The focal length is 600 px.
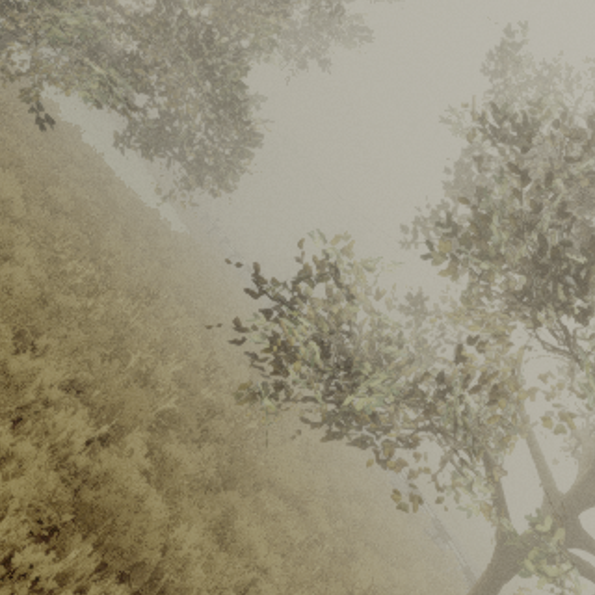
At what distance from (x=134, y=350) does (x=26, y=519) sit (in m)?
4.38

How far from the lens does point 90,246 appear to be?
11.9 metres

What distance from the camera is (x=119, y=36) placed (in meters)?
12.9

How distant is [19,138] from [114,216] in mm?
3410

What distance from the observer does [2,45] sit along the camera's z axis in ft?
48.4

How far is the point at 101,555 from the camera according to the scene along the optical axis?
5.33m

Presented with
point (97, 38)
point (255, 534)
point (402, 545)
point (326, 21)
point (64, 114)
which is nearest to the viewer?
point (255, 534)

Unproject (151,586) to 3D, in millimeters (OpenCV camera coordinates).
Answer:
(-1375, 2742, 5992)

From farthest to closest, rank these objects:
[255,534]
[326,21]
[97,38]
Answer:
[326,21]
[97,38]
[255,534]

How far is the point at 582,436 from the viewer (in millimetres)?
11512

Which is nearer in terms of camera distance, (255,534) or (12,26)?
(255,534)

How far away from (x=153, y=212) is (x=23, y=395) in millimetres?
17094

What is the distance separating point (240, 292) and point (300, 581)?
20713 millimetres

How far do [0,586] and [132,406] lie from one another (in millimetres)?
2837

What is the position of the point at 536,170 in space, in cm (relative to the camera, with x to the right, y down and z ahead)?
(358, -192, 858)

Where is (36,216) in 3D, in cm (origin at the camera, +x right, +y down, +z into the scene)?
(-446, -142, 1044)

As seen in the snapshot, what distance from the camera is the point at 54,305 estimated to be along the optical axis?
8513 mm

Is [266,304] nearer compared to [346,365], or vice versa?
[346,365]

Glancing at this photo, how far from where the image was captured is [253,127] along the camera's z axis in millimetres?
15854

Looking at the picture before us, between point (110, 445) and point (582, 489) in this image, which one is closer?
point (110, 445)

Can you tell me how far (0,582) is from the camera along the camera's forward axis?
4428mm

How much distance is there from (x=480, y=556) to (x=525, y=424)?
1031 inches
